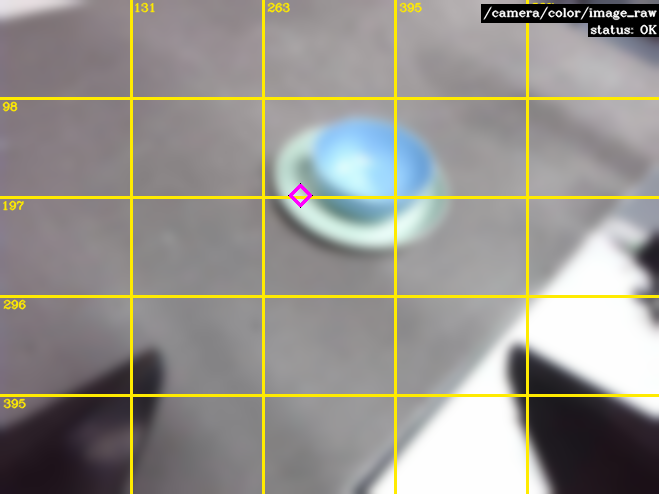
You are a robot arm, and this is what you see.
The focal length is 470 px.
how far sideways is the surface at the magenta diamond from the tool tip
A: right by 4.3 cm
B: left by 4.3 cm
B: left by 4.3 cm
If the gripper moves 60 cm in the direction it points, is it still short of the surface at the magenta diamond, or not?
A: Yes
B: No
B: No
